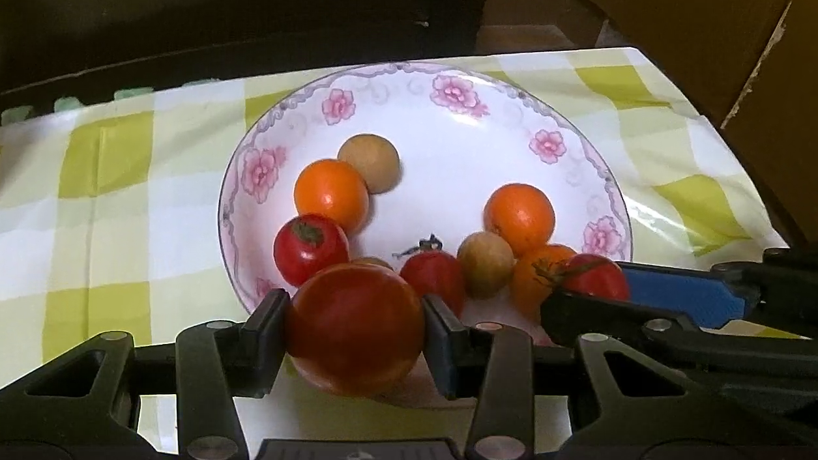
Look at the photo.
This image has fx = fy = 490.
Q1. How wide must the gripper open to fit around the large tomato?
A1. Close to 3.9 cm.

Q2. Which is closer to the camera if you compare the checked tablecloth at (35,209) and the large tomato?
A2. Going with the large tomato.

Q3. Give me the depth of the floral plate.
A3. 24.1 cm.

